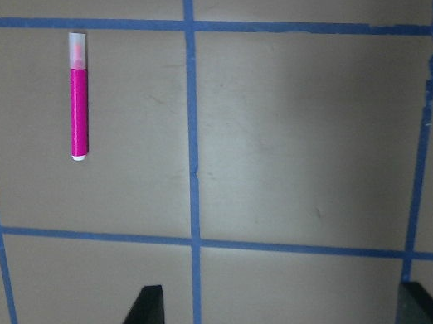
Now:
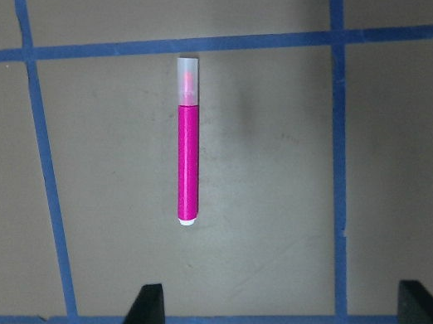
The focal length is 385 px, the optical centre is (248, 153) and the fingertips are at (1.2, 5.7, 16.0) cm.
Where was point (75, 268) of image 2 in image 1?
out of view
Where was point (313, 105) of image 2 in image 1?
[172, 75]
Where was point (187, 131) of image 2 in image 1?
[76, 88]
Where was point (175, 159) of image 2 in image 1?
[69, 109]
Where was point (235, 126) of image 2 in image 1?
[115, 87]
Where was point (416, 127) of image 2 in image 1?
[249, 96]
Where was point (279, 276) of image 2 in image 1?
[150, 204]
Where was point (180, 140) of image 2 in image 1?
[72, 95]
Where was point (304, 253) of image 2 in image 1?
[167, 188]
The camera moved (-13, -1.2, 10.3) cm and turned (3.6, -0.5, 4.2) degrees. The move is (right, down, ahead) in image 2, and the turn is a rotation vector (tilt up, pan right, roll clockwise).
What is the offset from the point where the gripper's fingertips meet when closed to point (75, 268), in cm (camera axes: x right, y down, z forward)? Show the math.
In image 1: out of view, so can't triangulate
Depth ≈ 34.1 cm
Right of the camera = (x − centre x) × depth ÷ focal length = (75 − 248) × 34.1 ÷ 385 = -15.3 cm
Down from the camera = (y − centre y) × depth ÷ focal length = (268 − 153) × 34.1 ÷ 385 = 10.2 cm
From the fingertips = (right, down, depth) − fingertips = (-15.3, 10.2, 34.1) − (1.2, 5.7, 16.0) = (-16.5, 4.5, 18.1) cm
Is that point where the fingertips would close? no
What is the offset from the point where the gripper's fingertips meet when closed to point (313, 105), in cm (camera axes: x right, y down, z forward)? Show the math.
In image 1: (172, 75)
Lens distortion: small
With the camera's turn undone = (172, 75) rotated by (-3.6, 0.5, -4.2) degrees = (172, 106)
Parallax in x = 172 − 313 = -141 px
Pixels from centre = 172 − 248 = -76 px
Depth = (focal length × move right − pixels from centre × move ahead) ÷ parallax = (385 × (-13) − (-76) × 10.3) ÷ (-141) = (-5005 − (-782.8)) ÷ (-141) = -4222.2 ÷ (-141) = 29.9 cm
Right of the camera = (x − centre x) × depth ÷ focal length = (313 − 248) × 29.9 ÷ 385 = 5.0 cm
Down from the camera = (y − centre y) × depth ÷ focal length = (105 − 153) × 29.9 ÷ 385 = -3.7 cm
From the fingertips = (right, down, depth) − fingertips = (5.0, -3.7, 29.9) − (1.2, 5.7, 16.0) = (3.8, -9.4, 13.9) cm
Is that point where the fingertips would close? no
